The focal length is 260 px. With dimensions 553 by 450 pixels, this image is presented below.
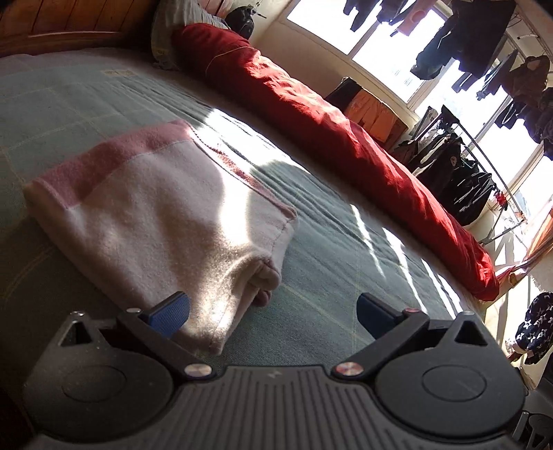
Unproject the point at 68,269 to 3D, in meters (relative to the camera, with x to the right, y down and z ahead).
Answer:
(-0.153, 0.026, 0.145)

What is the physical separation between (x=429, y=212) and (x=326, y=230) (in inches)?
23.59

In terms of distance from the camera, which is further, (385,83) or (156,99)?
(385,83)

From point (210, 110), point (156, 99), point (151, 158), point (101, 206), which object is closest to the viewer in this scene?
point (101, 206)

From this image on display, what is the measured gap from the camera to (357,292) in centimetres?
36.3

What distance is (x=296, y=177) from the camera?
558 mm

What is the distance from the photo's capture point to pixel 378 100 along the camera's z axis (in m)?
1.585

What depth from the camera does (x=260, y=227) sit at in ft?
0.828

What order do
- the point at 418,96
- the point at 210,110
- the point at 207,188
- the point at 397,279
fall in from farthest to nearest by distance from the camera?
the point at 418,96
the point at 210,110
the point at 397,279
the point at 207,188

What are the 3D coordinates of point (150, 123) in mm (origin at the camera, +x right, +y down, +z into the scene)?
(-208, -187, 370)

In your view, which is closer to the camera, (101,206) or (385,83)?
(101,206)

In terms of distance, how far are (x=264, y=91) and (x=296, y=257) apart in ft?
1.970

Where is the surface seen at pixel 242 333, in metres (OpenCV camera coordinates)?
(-0.026, 0.084, 0.206)

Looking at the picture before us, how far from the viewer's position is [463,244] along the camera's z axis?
0.902 metres

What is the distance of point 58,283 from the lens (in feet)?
0.446

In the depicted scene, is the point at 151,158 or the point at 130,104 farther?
the point at 130,104

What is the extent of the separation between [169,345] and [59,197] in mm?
161

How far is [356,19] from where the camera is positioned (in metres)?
1.571

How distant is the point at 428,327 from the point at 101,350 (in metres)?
0.112

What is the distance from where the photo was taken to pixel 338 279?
1.172ft

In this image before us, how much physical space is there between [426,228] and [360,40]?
2086mm

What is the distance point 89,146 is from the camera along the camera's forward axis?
9.67 inches

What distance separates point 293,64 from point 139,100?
2.162 metres
